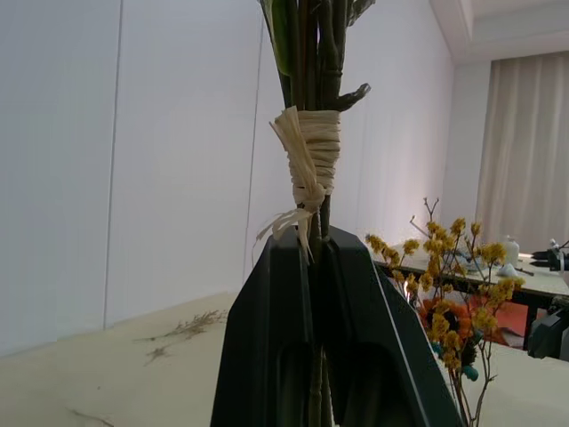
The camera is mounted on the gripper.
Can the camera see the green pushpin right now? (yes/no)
No
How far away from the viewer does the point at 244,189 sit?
82.7 cm
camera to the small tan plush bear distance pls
This image doesn't seem to have a small tan plush bear in it.
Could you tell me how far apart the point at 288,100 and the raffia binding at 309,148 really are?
1.8 cm
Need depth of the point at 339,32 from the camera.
8.7 cm
